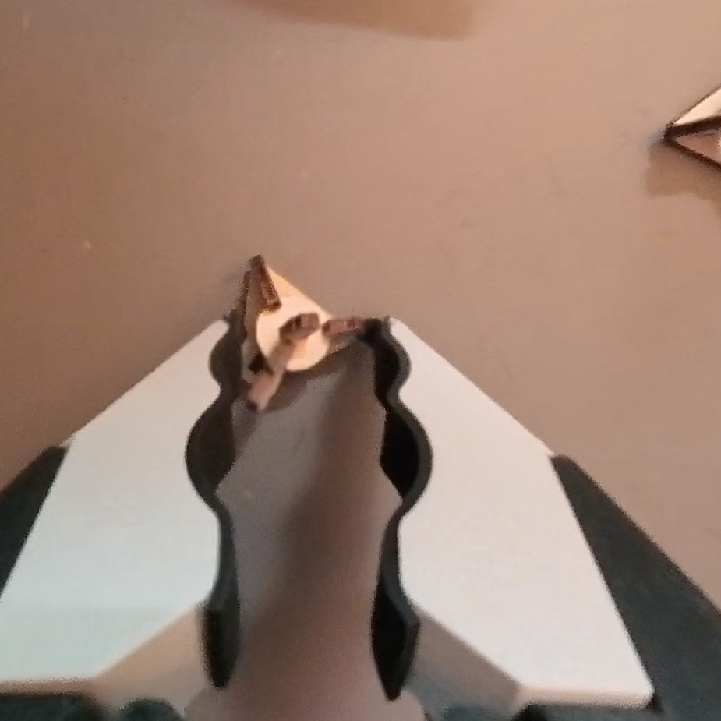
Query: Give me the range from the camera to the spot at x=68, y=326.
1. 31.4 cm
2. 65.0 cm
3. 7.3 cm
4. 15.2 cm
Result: 4
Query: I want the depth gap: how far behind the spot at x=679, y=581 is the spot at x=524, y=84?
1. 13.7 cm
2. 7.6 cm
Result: 2
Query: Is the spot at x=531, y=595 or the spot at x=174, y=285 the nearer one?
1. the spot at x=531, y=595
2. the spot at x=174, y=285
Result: 1
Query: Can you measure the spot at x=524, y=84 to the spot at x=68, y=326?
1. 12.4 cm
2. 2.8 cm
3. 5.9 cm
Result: 1
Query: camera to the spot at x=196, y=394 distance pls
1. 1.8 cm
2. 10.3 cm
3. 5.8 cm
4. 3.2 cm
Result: 2
